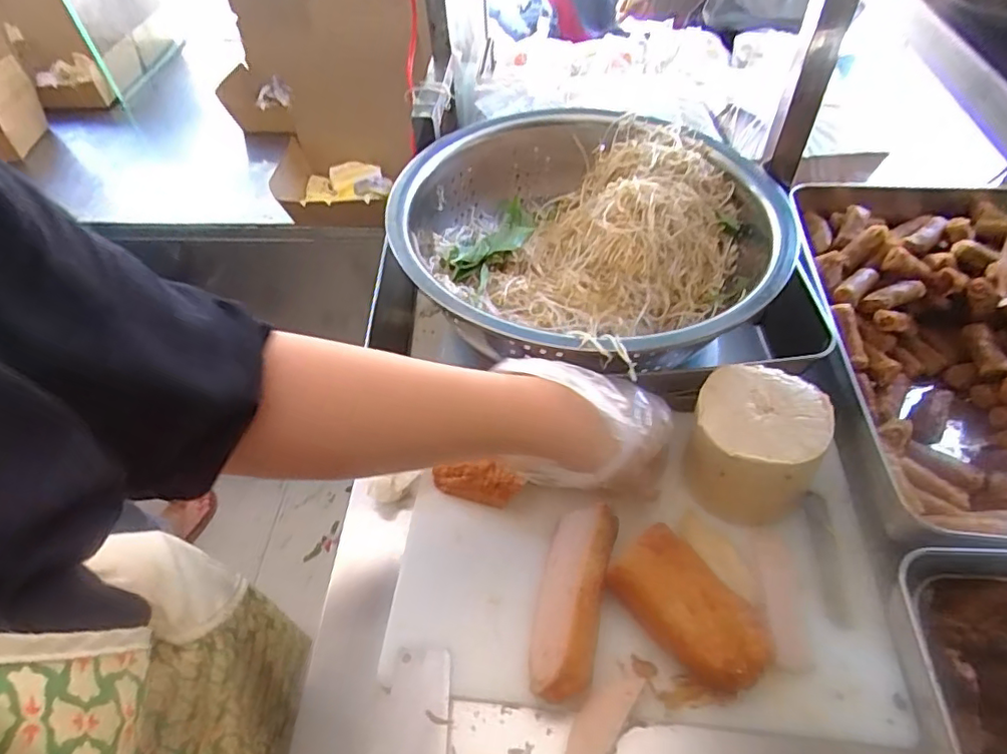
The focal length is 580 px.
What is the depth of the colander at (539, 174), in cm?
59.6
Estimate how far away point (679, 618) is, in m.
0.377
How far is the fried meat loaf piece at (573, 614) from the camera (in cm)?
41.8
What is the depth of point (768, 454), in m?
0.413
